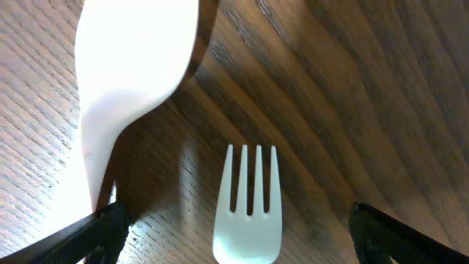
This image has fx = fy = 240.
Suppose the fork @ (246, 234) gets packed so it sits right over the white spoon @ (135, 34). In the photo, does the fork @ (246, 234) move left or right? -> left
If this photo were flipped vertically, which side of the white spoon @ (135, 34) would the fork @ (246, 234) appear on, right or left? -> right
